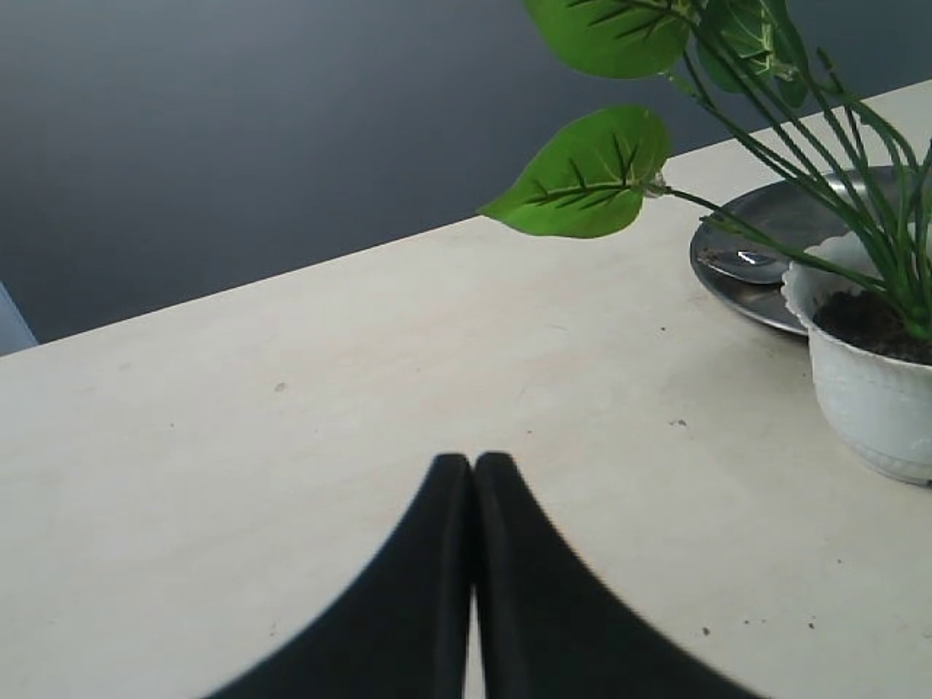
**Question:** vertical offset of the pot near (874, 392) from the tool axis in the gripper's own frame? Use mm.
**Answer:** 76 millimetres down.

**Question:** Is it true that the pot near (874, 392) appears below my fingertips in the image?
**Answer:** No.

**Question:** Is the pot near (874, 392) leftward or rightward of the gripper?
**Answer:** Right.

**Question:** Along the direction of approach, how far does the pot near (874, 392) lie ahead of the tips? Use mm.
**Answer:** 196 millimetres.

